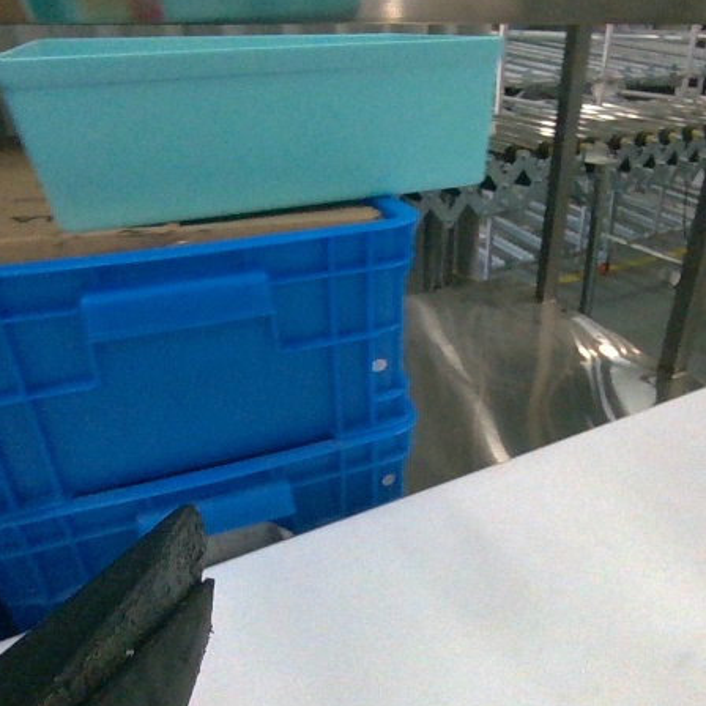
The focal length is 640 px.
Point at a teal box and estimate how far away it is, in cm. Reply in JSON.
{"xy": [246, 118], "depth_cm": 43.6}
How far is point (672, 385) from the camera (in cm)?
109.8
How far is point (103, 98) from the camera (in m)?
0.401
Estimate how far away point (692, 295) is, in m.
1.077
